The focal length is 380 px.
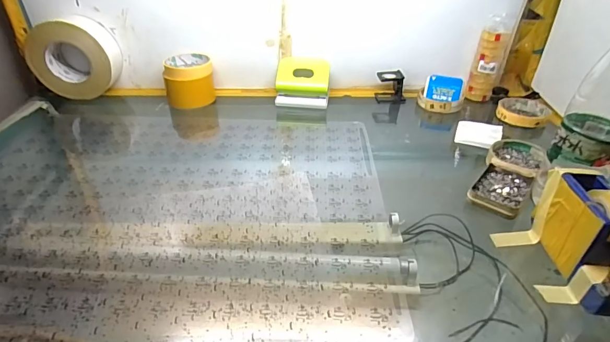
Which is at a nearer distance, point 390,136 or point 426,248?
point 426,248

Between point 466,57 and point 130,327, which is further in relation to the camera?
point 466,57

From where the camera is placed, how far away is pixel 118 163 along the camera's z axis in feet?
1.78

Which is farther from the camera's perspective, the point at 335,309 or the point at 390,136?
the point at 390,136

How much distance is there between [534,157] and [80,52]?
795 millimetres

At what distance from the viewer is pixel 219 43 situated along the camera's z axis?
733 millimetres

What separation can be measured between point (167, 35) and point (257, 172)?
0.37m

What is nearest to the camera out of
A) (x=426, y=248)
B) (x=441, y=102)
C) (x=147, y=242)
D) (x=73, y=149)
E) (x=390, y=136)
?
(x=147, y=242)

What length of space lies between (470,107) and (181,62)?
592mm

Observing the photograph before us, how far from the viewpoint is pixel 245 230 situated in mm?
427

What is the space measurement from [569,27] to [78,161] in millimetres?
840

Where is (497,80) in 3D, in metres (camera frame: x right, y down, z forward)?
(0.416, -0.195, 0.812)

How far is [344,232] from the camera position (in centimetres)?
43.3

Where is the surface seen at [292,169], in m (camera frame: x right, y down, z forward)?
(-0.017, -0.002, 0.533)

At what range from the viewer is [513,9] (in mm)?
704

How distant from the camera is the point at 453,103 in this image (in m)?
0.71

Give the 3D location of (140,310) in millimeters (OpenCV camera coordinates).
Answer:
(-150, 127, 343)

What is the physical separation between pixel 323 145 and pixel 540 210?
30.4cm

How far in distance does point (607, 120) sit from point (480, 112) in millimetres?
358

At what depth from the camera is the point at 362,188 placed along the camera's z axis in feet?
1.66

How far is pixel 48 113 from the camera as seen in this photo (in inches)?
28.34

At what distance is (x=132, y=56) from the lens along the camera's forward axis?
0.73m

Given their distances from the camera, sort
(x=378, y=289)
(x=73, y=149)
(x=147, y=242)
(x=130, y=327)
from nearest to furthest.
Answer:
1. (x=130, y=327)
2. (x=378, y=289)
3. (x=147, y=242)
4. (x=73, y=149)
